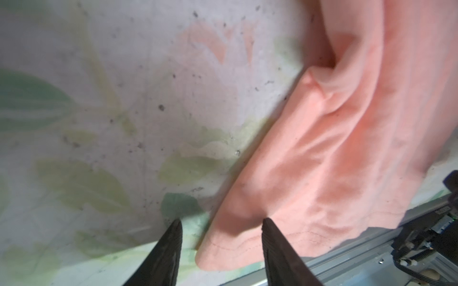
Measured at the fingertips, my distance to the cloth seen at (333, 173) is 3.1in.
